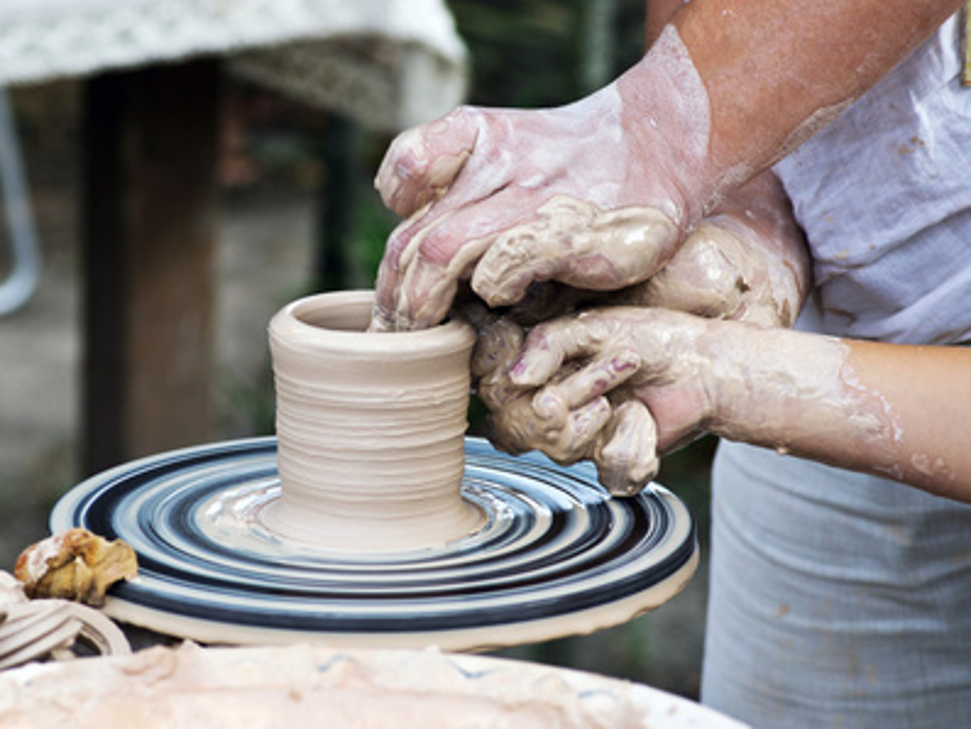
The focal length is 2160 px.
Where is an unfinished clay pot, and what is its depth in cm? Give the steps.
Location: (368, 429)
Endpoints: (343, 292), (392, 549)
Apparent size = √((392 - 343)² + (549 - 292)²) = 262 px
True size ≈ 12.1 cm
Distance = focal length × true size / apparent size = 2160 × 12.1 / 262 = 99.8 cm
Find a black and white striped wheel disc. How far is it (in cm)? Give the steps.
Location: (380, 595)
Endpoints: (52, 527), (693, 566)
Apparent size = √((693 - 52)² + (566 - 527)²) = 642 px
True size ≈ 28.9 cm
Distance = focal length × true size / apparent size = 2160 × 28.9 / 642 = 97.2 cm
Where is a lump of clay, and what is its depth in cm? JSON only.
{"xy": [3, 632], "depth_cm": 87.6}
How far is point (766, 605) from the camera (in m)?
1.292
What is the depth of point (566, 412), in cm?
98.2
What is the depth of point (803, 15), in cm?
96.0
